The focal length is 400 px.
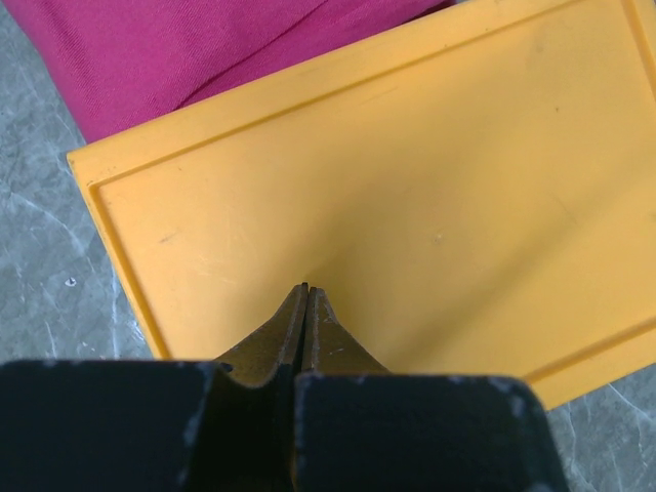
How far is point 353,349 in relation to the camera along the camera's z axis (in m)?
0.088

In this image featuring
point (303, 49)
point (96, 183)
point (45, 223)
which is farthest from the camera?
point (45, 223)

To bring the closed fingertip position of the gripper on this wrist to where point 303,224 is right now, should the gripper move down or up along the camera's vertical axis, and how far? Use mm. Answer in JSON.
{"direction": "up", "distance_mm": 27}

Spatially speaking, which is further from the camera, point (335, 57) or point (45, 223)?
point (45, 223)

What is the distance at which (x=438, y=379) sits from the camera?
3.3cm

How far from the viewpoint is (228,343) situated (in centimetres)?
15.4

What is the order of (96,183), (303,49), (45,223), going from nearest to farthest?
(96,183), (303,49), (45,223)

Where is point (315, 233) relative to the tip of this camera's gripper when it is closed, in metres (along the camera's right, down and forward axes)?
(0.002, -0.024, 0.004)

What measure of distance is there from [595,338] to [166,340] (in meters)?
0.172

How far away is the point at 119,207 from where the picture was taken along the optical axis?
0.487 feet

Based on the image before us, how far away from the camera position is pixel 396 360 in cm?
15.9

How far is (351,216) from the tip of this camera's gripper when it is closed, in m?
0.034

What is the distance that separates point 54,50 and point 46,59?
12mm

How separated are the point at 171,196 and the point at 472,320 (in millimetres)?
125

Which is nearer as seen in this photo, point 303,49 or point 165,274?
point 165,274

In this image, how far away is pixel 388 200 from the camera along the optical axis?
154 mm

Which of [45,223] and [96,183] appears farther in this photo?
[45,223]

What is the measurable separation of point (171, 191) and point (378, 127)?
81 mm

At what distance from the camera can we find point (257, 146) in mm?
150

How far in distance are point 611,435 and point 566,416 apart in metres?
0.042

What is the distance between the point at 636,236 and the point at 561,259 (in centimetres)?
3.3

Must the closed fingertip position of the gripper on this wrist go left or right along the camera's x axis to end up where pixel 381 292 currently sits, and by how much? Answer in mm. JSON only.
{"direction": "right", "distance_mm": 27}

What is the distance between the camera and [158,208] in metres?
0.149

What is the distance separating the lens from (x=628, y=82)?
158mm

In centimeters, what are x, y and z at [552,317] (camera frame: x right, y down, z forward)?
(9.2, 2.8, 16.1)

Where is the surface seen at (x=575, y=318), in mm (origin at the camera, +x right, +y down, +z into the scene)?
(101, 28, 162)

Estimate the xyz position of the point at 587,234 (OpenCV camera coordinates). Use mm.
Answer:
(106, -6, 161)
